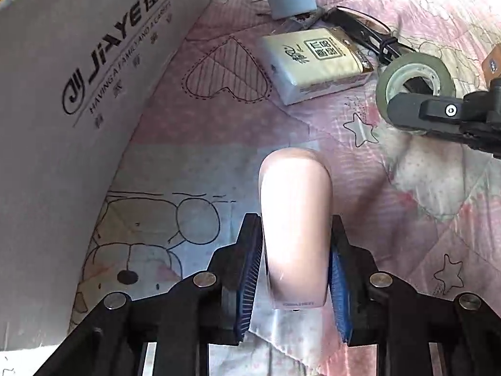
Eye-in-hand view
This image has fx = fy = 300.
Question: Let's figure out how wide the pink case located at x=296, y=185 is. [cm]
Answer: 2.2 cm.

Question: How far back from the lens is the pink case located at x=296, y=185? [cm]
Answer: 9.3 cm.

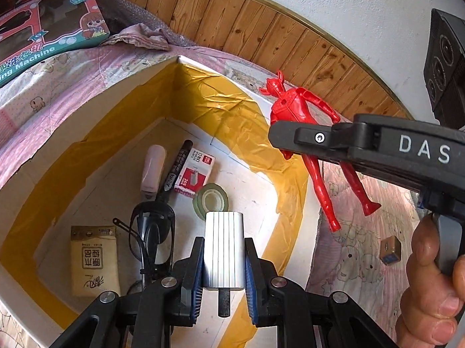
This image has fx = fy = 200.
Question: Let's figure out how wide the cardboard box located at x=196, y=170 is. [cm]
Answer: 3.7 cm.

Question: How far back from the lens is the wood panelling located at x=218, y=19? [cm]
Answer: 42.5 cm.

